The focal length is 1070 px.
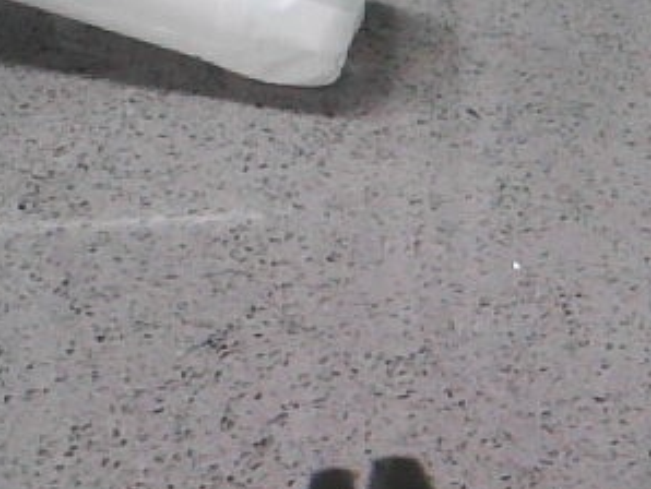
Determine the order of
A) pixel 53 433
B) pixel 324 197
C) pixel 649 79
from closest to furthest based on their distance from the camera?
pixel 53 433, pixel 324 197, pixel 649 79

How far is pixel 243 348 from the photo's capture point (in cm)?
29.4

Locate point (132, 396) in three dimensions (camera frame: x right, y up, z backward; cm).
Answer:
(-5.0, -3.9, -28.1)

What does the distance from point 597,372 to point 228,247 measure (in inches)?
4.44

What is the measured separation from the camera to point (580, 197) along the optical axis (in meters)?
0.342

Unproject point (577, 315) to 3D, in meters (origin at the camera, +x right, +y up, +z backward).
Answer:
(0.072, -0.020, -0.305)

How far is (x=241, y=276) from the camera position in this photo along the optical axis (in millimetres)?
313

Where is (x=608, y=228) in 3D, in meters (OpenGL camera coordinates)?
(0.088, 0.005, -0.332)

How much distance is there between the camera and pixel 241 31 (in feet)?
1.110

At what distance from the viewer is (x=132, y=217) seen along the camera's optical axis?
1.081ft

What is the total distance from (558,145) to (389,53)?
0.076 meters

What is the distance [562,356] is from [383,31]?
6.54 inches

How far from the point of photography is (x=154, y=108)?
0.369 m

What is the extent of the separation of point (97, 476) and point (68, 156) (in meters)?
0.124

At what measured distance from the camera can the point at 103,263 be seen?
316mm

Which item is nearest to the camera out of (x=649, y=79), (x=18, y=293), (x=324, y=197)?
(x=18, y=293)

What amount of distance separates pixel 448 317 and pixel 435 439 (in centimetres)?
4.3

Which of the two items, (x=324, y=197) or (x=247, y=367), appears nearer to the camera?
(x=247, y=367)

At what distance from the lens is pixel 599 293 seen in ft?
1.023

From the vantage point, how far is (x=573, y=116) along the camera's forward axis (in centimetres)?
37.4

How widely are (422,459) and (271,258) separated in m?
0.081

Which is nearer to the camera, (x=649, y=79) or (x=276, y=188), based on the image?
(x=276, y=188)

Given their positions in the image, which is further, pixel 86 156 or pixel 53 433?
pixel 86 156
